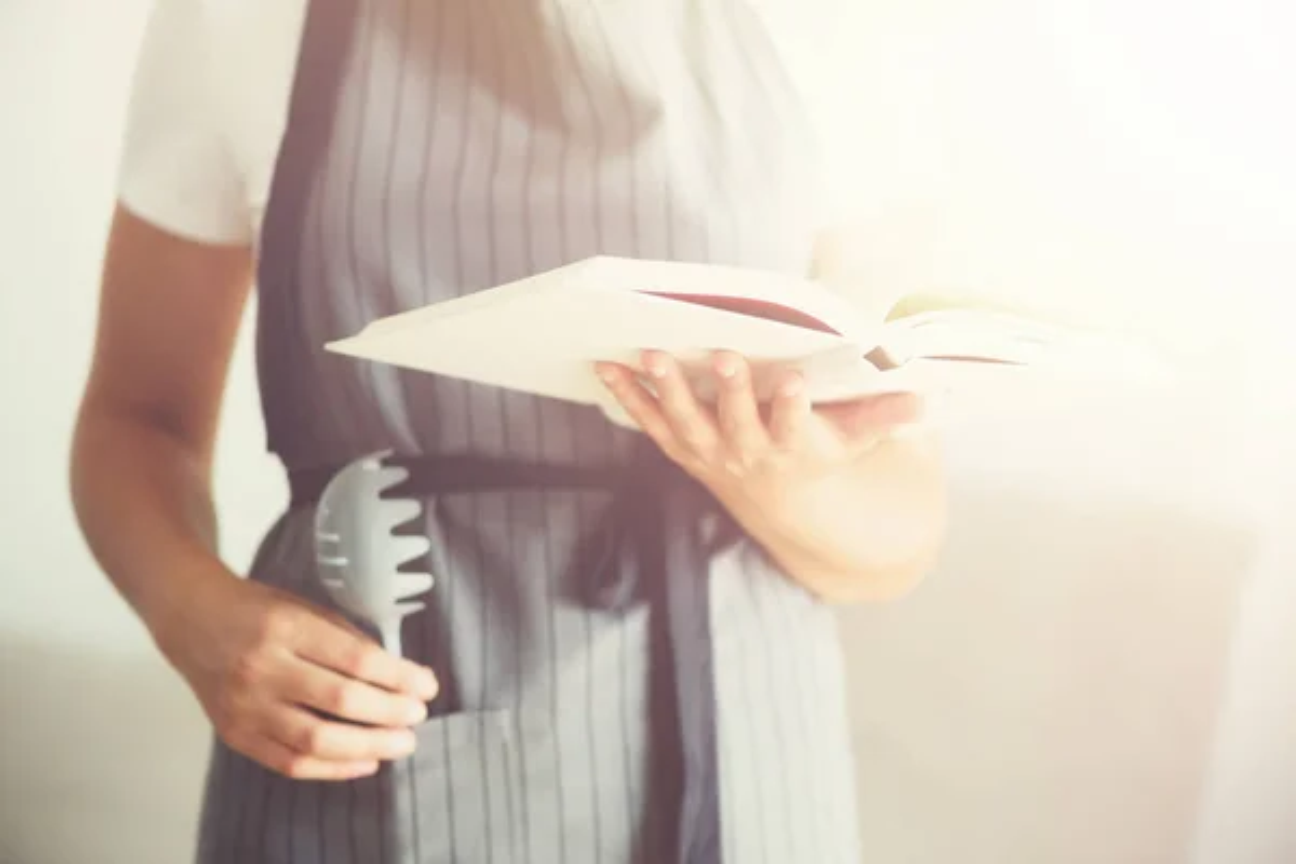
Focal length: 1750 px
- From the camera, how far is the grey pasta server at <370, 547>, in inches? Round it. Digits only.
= 34
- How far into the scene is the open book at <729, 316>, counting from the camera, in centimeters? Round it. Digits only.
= 69
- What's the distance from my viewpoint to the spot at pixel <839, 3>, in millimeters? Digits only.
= 880
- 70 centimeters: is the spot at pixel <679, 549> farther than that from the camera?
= yes
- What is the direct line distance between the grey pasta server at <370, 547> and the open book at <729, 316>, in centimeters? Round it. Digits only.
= 27
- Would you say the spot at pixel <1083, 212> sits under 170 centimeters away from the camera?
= yes
